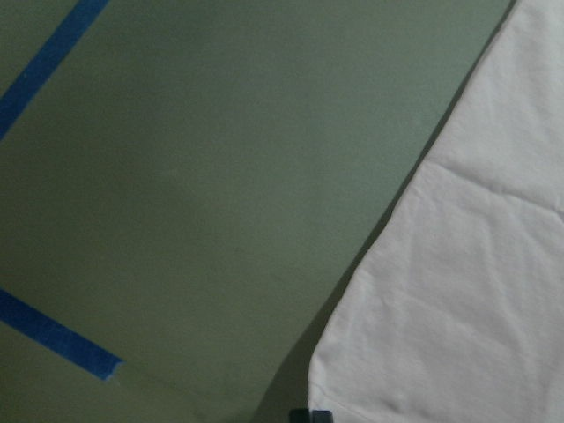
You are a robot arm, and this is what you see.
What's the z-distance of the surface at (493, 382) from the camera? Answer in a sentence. The estimated depth of the surface at (493, 382) from the camera is 18.3 cm.
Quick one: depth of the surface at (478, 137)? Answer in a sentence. The camera sees the surface at (478, 137) at a depth of 19.6 cm.
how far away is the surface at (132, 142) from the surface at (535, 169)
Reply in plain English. Straight-line distance, the surface at (535, 169) to the surface at (132, 142): 18.8 cm.
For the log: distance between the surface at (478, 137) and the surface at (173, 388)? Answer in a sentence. Measured in 3D, the distance from the surface at (478, 137) to the surface at (173, 388) is 17.7 cm.
